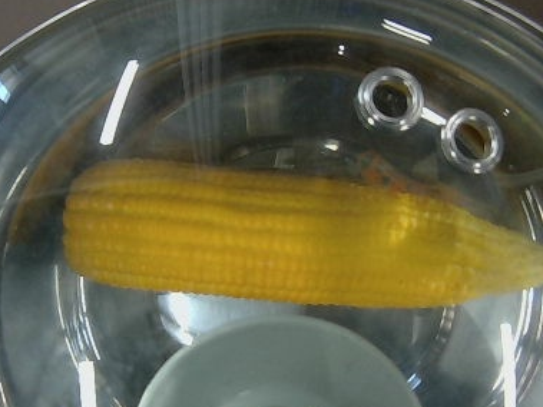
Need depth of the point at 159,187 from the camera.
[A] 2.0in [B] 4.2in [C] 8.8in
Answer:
C
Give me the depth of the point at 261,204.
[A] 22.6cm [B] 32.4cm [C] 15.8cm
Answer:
A
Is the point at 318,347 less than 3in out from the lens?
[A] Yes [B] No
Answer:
B
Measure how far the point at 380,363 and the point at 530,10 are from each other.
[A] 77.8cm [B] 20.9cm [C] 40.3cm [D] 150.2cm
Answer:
B
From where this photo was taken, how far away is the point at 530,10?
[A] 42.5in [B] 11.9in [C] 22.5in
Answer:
B
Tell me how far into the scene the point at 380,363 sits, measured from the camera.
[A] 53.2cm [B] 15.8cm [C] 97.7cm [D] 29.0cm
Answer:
B
